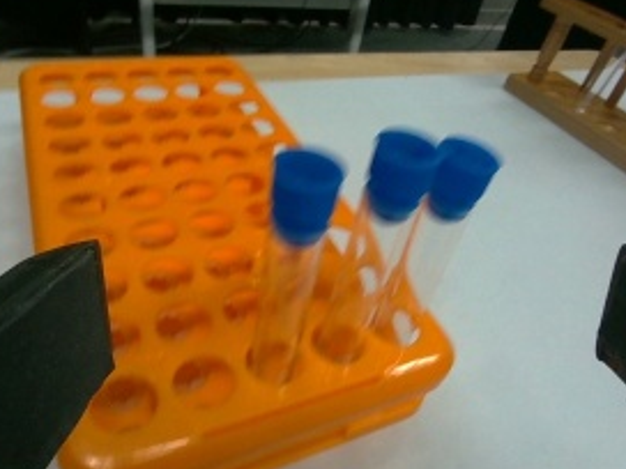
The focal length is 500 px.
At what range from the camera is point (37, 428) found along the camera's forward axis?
64mm

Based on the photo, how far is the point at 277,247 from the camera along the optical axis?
0.398ft

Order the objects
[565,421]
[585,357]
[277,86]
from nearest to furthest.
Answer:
1. [565,421]
2. [585,357]
3. [277,86]

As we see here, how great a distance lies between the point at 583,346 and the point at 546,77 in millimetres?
325

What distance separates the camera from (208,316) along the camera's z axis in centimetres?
16.5

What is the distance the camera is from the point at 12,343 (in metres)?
0.06

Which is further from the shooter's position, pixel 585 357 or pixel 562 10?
pixel 562 10

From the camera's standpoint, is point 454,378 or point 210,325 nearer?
point 210,325

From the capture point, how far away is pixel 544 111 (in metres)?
0.45

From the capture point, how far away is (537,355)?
238 millimetres

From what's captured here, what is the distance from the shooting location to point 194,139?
0.24 meters

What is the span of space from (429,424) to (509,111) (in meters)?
0.33

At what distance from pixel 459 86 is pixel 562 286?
10.02 inches

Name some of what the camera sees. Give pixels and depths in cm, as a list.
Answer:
- orange rack [153,228]: 19.3 cm

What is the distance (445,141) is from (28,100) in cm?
21.3

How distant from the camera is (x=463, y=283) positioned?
10.53 inches

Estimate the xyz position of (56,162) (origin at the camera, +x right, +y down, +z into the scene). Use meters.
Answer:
(-0.110, -0.031, 0.212)

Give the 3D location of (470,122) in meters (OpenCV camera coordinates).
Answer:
(0.130, -0.092, 0.416)
